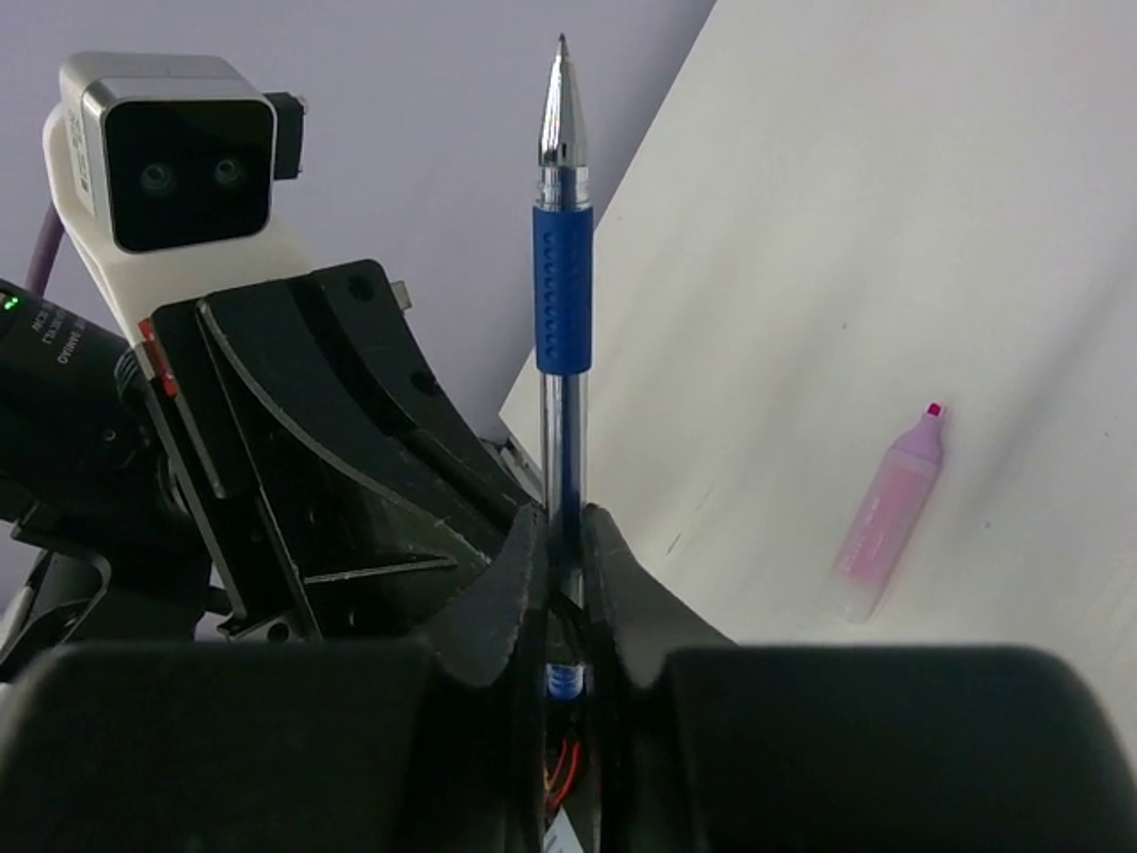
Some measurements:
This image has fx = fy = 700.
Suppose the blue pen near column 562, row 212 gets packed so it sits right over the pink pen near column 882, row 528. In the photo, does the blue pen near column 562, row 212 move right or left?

Right.

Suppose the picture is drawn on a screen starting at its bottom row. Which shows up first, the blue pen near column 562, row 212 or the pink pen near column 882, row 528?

The pink pen.

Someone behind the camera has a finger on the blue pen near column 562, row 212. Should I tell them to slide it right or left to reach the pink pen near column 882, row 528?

Right.

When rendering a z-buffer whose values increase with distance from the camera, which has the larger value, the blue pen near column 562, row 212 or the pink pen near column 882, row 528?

The pink pen.

